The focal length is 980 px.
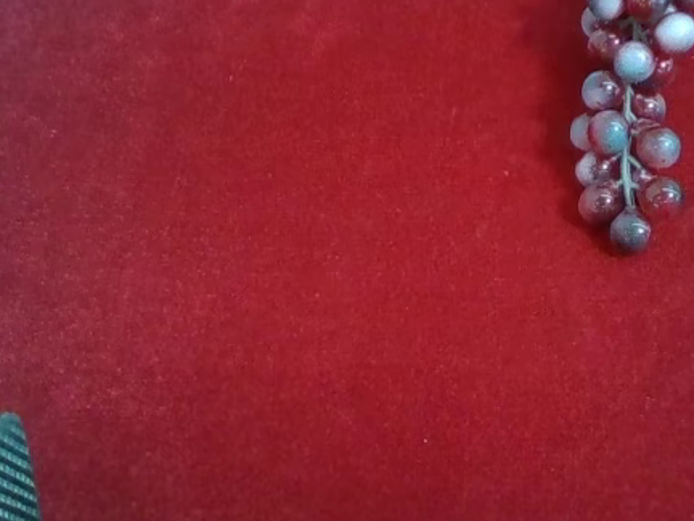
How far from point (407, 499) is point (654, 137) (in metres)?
0.185

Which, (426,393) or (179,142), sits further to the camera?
(179,142)

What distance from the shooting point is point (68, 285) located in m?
0.425

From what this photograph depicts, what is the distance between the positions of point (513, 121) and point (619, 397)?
145 mm

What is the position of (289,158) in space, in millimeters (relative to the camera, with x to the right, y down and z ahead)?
(-26, -47, 453)

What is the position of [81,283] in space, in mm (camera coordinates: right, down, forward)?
(-112, 10, 425)

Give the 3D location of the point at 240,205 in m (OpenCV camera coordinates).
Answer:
(-0.048, -0.025, 0.441)

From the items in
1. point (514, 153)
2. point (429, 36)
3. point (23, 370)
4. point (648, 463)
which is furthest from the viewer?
point (429, 36)

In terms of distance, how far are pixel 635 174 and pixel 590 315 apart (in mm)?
67

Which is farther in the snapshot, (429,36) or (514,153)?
(429,36)

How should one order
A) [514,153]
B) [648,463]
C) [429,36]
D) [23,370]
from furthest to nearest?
[429,36], [514,153], [23,370], [648,463]

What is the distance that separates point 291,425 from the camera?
1.256 feet

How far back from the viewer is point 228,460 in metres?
0.377

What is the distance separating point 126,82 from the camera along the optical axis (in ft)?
1.594

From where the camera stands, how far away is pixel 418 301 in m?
0.408

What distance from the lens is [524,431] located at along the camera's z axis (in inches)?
14.73

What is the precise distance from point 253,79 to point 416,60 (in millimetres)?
81

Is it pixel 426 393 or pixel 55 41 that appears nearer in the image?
pixel 426 393

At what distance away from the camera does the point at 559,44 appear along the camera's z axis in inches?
18.93

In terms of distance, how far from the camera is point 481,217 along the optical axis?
1.406 feet

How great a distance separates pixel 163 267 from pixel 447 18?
0.193 m

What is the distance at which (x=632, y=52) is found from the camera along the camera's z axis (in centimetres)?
42.0

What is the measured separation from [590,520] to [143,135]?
10.37 inches
